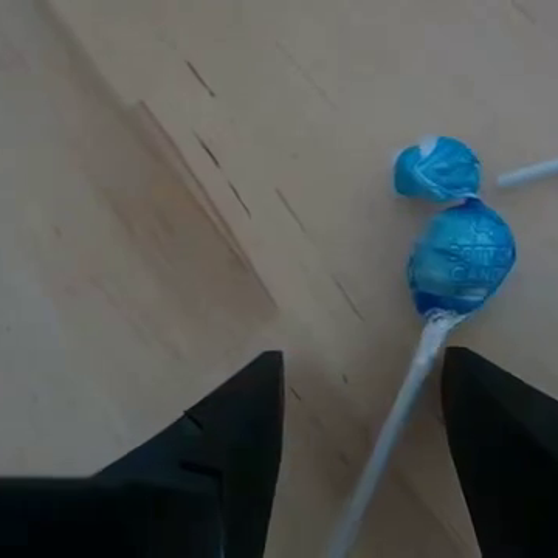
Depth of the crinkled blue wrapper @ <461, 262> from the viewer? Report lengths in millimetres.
About 99 mm
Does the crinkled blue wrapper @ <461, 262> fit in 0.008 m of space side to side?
No
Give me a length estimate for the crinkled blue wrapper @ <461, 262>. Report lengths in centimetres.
About 2.6 cm
